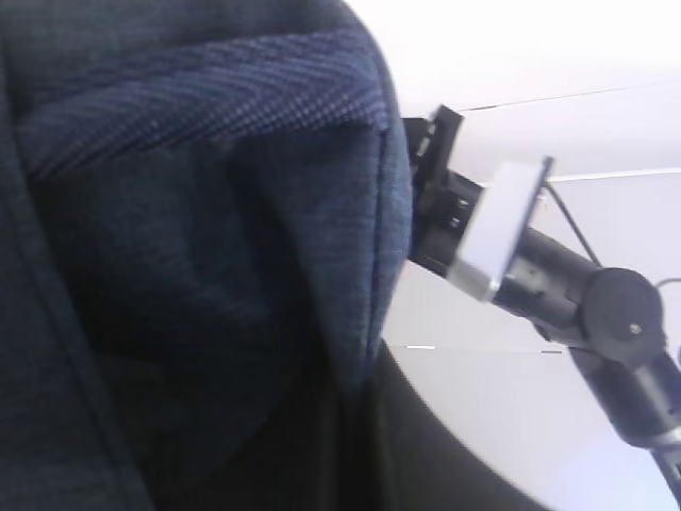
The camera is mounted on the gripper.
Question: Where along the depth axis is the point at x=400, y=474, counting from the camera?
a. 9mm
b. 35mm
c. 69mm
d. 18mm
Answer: c

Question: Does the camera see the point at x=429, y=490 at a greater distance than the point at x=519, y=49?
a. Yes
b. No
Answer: b

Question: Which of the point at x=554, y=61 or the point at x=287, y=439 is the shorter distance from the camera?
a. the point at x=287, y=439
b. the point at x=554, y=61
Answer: a

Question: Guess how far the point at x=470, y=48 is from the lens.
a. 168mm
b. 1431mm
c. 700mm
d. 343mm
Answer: c

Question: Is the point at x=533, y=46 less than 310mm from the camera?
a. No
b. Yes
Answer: a

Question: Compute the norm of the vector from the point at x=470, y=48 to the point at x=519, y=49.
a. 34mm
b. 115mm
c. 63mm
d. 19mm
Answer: c

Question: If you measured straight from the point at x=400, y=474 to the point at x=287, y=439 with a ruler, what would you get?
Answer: 18mm

